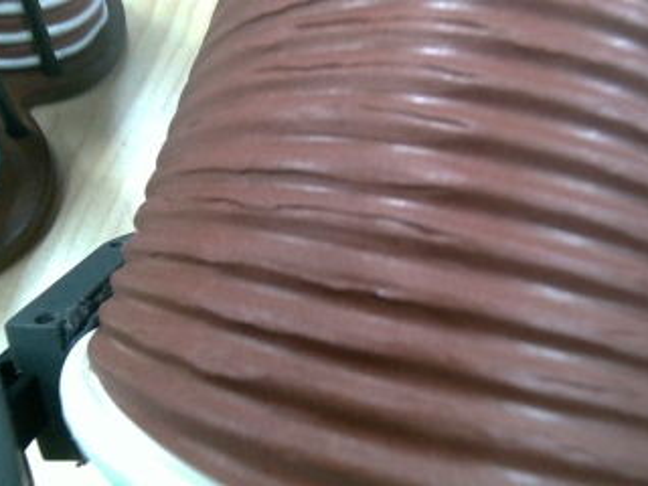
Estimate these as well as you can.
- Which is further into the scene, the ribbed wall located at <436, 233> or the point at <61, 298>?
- The point at <61, 298> is further away.
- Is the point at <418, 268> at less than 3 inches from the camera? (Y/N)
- Y
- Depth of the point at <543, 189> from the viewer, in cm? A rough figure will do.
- It's roughly 4 centimetres from the lens.
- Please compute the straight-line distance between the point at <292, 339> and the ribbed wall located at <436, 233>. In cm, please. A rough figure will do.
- About 2 centimetres, straight-line.
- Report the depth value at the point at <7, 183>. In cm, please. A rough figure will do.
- I'd say 17 centimetres.
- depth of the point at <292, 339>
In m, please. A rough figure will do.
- Roughly 0.04 metres from the viewpoint.
